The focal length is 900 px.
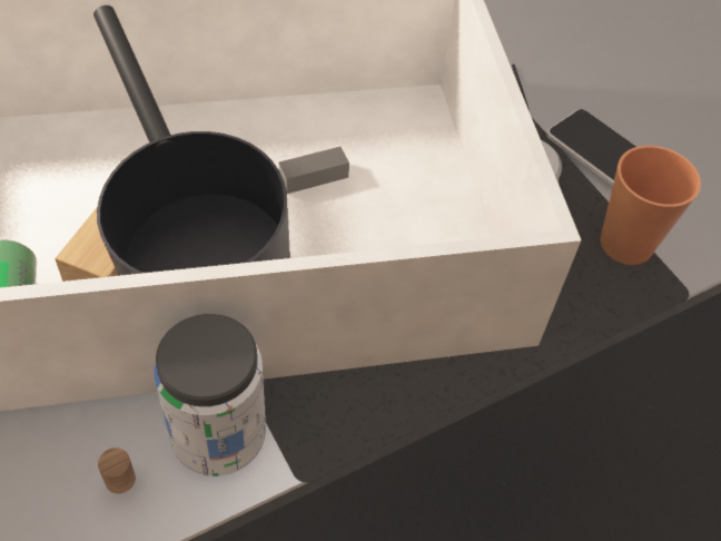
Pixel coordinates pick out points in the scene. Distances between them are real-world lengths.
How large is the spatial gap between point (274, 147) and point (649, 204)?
42.4cm

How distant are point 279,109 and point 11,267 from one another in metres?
0.381

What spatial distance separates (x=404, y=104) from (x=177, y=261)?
375 millimetres

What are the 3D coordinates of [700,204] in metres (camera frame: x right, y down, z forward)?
(0.392, -0.076, 1.036)

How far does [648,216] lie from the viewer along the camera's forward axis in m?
0.898

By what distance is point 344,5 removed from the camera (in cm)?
100.4

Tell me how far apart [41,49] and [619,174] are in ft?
2.070

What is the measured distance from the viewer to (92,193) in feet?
3.242

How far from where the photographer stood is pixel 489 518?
5.804ft

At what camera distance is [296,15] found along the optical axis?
1.004 meters

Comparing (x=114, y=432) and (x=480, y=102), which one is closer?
(x=114, y=432)

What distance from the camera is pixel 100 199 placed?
80.7 cm

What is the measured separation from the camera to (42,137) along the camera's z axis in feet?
3.391

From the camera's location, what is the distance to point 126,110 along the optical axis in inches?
42.01

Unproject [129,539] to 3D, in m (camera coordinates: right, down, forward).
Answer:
(-0.196, 0.228, 0.767)

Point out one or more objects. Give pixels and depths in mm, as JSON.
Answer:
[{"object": "jar", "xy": [211, 393], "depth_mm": 695}, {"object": "cylinder", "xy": [117, 470], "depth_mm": 766}, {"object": "block", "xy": [314, 169], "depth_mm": 994}, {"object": "pot", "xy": [186, 189], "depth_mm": 913}]

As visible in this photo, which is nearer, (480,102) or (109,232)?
(109,232)
